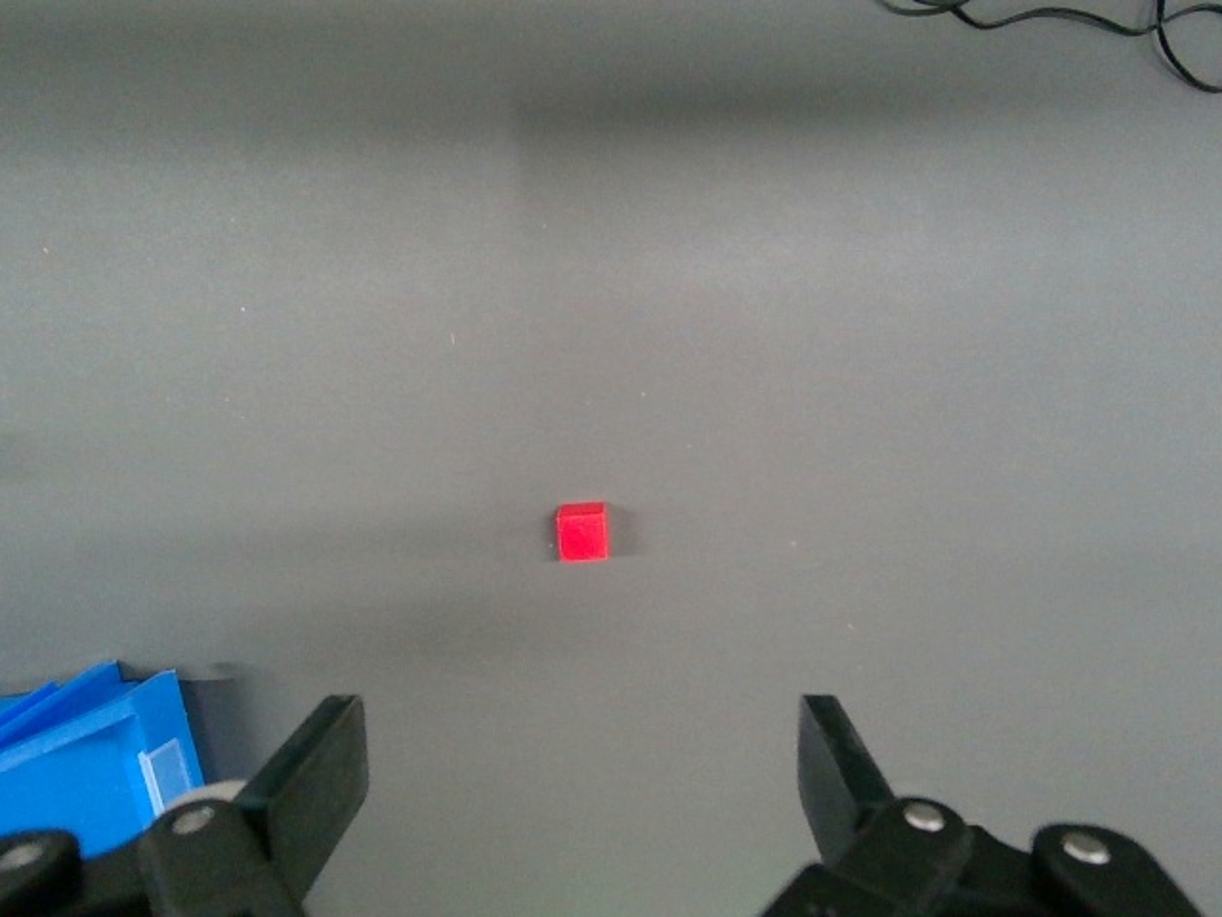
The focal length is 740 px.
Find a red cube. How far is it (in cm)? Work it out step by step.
Position in the image: (583, 539)
Endpoints: (582, 505), (582, 560)
Size in the image = 560 - 505 = 55 px
True size: about 4.2 cm
Depth = focal length * true size / size in the image = 740 * 4.2 / 55 = 56.5 cm
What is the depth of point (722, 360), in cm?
56.0
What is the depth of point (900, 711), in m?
0.611
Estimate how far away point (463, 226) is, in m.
0.542
